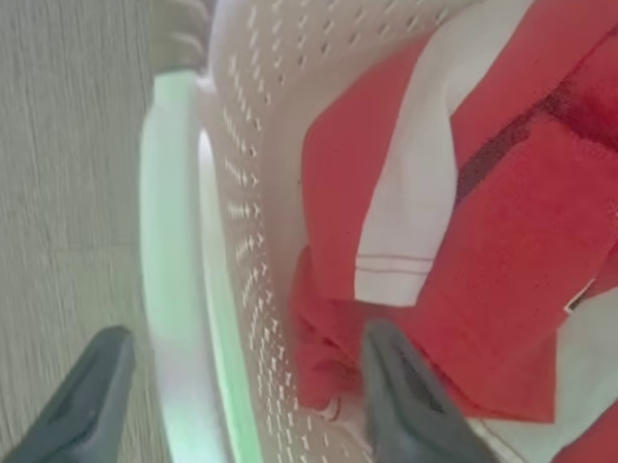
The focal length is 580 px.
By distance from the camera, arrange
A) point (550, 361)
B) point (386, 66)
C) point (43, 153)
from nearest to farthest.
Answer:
point (550, 361) < point (386, 66) < point (43, 153)

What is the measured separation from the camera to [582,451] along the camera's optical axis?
210 millimetres

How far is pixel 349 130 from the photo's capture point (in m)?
0.220

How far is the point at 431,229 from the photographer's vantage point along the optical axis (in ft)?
0.679

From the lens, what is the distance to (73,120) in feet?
0.822

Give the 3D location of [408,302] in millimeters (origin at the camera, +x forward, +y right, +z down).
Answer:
(207, 35, 25)

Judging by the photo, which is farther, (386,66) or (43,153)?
(43,153)

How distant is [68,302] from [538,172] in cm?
20.1

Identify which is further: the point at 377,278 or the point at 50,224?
the point at 50,224

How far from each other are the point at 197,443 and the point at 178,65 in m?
0.063

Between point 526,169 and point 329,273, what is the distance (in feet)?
0.251

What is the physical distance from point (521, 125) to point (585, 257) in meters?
0.052

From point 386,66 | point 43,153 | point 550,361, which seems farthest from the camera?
point 43,153

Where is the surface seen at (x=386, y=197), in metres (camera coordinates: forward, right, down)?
(0.210, 0.027, -0.012)

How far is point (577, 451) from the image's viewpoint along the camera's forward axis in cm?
21.0

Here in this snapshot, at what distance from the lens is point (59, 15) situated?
247 mm

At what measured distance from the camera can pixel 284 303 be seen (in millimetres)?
237

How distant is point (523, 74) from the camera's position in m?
0.206

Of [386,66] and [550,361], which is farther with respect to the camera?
[386,66]

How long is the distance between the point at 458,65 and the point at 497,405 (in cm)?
12.0

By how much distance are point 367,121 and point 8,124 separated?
0.156m

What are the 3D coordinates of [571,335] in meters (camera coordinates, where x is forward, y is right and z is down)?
(0.207, 0.091, 0.036)

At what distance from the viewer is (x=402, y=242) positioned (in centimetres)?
20.7
